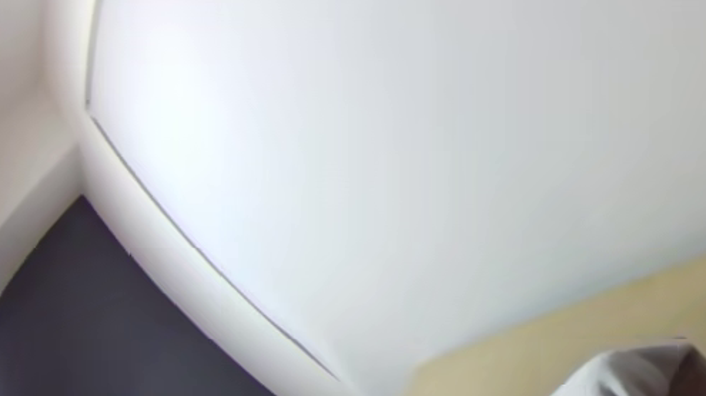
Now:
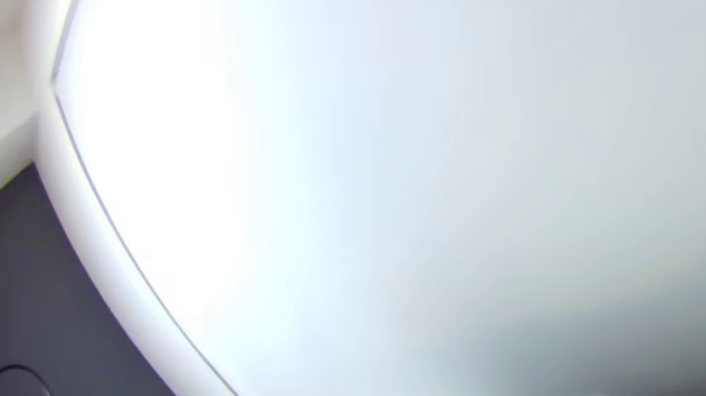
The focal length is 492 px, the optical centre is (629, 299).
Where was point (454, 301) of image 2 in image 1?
[488, 161]
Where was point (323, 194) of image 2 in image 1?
[352, 91]
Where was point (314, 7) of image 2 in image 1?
out of view
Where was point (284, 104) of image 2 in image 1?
[306, 22]
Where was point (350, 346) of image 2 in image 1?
[402, 246]
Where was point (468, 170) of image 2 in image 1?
[476, 21]
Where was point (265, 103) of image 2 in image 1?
[289, 28]
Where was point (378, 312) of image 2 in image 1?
[421, 197]
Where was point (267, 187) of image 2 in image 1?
[302, 105]
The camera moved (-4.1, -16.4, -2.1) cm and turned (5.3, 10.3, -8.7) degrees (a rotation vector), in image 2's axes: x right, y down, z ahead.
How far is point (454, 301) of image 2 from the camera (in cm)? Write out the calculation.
Same point in image 1: (488, 161)
Lens distortion: too large to triangulate
Depth by eye ≈ 60.6 cm
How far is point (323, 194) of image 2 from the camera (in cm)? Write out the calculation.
Same point in image 1: (352, 91)
Lens distortion: too large to triangulate
Depth by eye ≈ 52.5 cm
